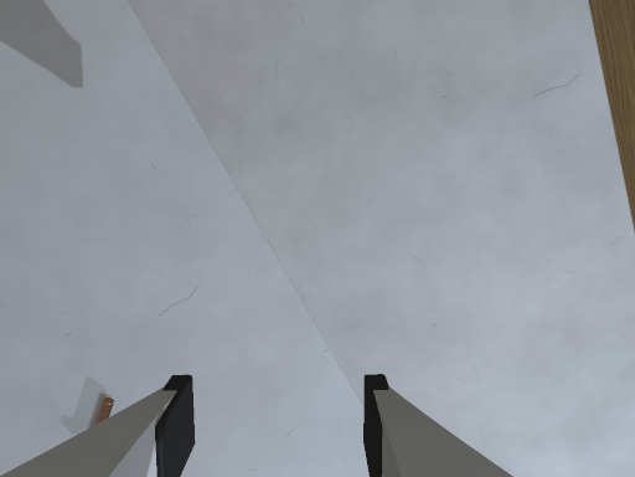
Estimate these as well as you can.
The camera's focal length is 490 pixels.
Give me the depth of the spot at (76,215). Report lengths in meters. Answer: 0.333 m.
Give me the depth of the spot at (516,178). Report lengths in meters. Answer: 0.341 m.
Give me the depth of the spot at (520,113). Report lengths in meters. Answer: 0.333 m.
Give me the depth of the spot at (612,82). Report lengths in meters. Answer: 1.239 m.
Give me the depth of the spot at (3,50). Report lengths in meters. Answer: 0.314 m.
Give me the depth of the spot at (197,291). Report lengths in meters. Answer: 0.345 m.
